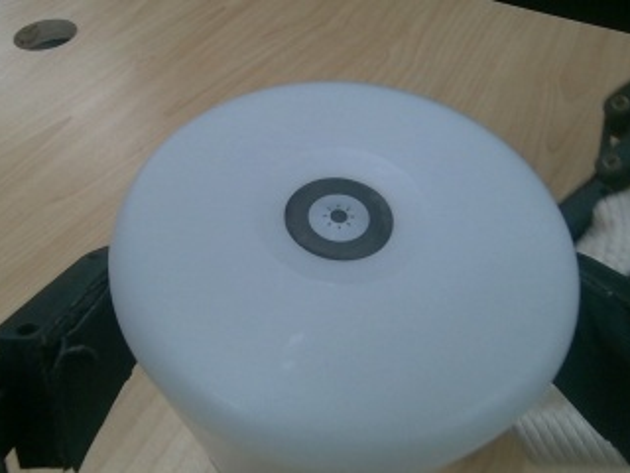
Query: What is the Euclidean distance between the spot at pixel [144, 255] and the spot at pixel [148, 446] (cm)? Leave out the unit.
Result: 13.1
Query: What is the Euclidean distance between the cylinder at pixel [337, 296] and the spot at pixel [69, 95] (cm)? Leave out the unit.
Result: 30.4
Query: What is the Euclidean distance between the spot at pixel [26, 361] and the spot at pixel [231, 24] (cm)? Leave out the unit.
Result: 35.1
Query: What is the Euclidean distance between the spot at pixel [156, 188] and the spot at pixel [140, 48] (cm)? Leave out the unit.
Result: 31.0
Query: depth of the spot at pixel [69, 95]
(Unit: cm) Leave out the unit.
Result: 28.4
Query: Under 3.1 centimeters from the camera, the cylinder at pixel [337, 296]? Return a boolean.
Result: False
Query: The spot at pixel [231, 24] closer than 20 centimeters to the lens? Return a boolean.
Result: False
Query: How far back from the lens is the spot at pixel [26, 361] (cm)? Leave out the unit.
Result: 5.8
